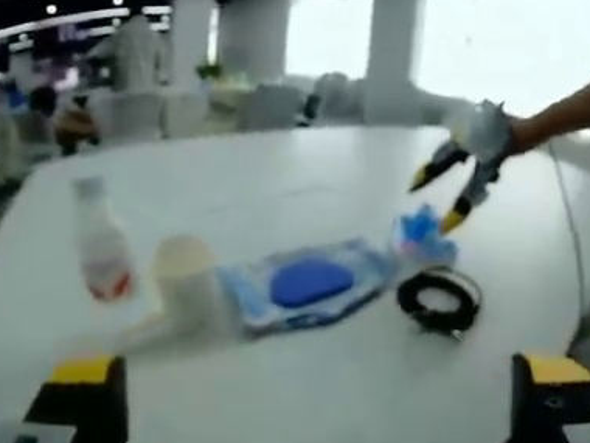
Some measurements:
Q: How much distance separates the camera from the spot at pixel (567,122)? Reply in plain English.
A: From the lens, the spot at pixel (567,122) is about 30.9 centimeters away.
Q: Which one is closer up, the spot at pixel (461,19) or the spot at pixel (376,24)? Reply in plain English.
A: In the comparison between the spot at pixel (461,19) and the spot at pixel (376,24), the closer to the camera is the spot at pixel (461,19).
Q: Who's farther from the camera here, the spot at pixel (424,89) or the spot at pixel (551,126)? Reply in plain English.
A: Between the spot at pixel (424,89) and the spot at pixel (551,126), the object deeper in the scene is the spot at pixel (424,89).
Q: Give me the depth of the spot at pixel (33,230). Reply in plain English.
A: The spot at pixel (33,230) is at a depth of 47.3 centimeters.
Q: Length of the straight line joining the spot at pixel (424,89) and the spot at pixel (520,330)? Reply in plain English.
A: Between the spot at pixel (424,89) and the spot at pixel (520,330), the distance is 287.3 centimeters.
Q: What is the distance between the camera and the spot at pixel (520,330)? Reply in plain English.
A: The distance from the camera to the spot at pixel (520,330) comes out to 32.5 centimeters.
